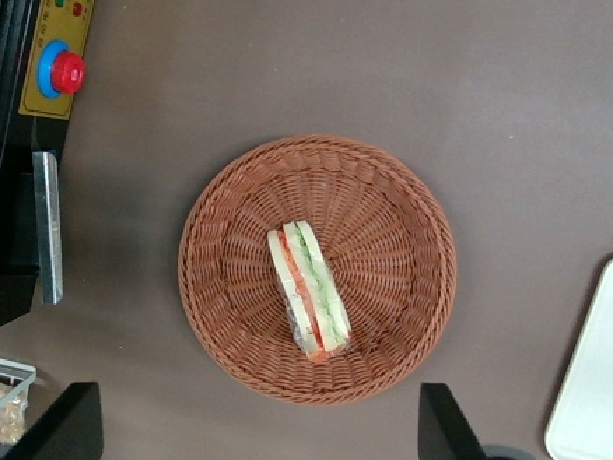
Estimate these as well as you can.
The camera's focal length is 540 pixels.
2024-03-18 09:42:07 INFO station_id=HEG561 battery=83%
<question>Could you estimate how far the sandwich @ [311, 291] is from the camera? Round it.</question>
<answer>Approximately 54 centimetres</answer>
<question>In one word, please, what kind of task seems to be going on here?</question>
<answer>Picking</answer>
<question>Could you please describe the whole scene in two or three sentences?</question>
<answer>A wrapped sandwich lies in a round, reddish-brown woven basket on a plain grey-brown surface. A black appliance with a yellow panel and a red and blue button is at the upper left, with part of a light-coloured container below it and a white, flat object at the right edge. Two dark gripper fingers show at the bottom of the view.</answer>
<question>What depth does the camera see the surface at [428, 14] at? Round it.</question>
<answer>Approximately 57 centimetres</answer>
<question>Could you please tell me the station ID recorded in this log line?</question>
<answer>The station ID is HEG561.</answer>
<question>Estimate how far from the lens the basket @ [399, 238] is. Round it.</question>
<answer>Approximately 60 centimetres</answer>
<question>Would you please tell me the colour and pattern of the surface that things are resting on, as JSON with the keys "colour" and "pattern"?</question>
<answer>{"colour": "grey-brown", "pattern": "plain"}</answer>
